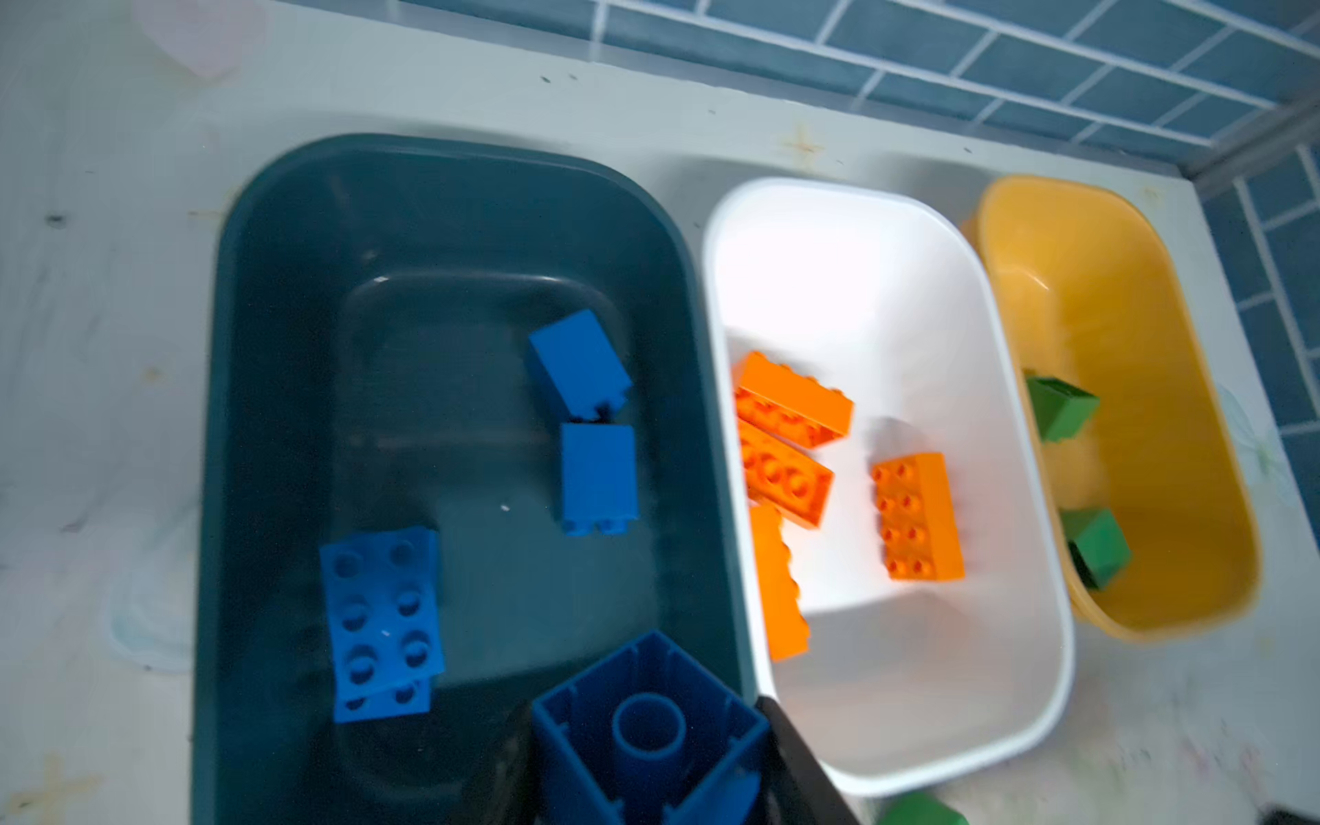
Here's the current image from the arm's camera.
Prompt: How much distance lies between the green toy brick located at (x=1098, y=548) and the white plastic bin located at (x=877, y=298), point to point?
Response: Roughly 18.8 centimeters

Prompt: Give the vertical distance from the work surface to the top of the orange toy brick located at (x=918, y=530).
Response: Roughly 3.5 centimeters

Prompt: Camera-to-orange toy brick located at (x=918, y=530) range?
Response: Roughly 24.3 centimeters

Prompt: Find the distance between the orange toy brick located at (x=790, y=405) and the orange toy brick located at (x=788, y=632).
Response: Roughly 9.9 centimeters

